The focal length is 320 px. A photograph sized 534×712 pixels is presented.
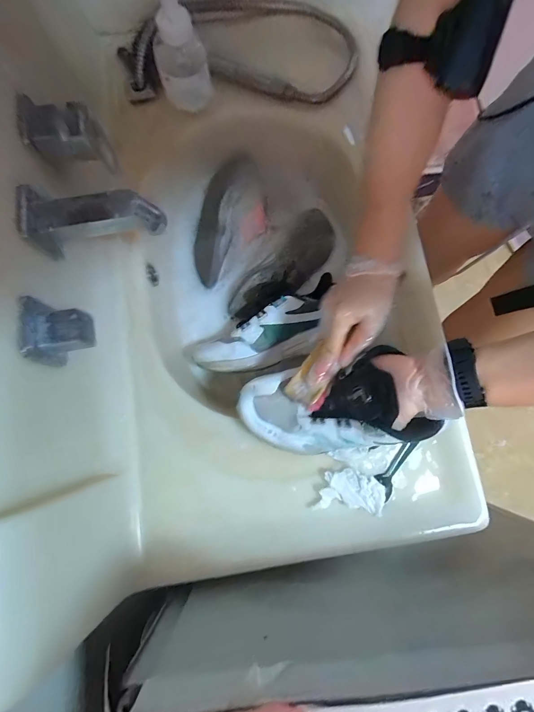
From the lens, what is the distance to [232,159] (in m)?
0.538

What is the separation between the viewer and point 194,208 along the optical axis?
1.861ft

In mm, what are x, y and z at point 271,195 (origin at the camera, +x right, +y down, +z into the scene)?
(8, -278, 558)

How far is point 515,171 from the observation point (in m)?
0.406

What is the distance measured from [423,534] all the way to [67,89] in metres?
0.830

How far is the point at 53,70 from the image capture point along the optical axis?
0.481 metres

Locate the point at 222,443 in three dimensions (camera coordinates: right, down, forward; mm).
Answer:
(-56, 111, 412)

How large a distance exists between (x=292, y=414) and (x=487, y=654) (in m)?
0.246

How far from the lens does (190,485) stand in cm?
39.4

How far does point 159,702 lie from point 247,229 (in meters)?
0.563

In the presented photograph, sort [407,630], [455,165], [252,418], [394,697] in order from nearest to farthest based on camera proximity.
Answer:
[394,697] < [407,630] < [252,418] < [455,165]

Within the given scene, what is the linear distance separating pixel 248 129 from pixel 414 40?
30.6 cm

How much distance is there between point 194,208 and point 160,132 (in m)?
0.123

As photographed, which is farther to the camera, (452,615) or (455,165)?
(455,165)

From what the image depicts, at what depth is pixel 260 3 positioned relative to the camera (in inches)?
19.90

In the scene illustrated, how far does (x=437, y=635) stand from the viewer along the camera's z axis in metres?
0.268

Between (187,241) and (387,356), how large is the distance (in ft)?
1.324

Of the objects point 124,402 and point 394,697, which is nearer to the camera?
point 394,697

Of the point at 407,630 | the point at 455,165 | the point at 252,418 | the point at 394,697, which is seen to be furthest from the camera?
the point at 455,165

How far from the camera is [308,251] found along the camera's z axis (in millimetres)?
520

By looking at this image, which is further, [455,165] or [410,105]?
[455,165]

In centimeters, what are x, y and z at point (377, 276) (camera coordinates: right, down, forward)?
(12.3, -8.9, 36.2)

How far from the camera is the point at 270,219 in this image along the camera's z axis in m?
0.563
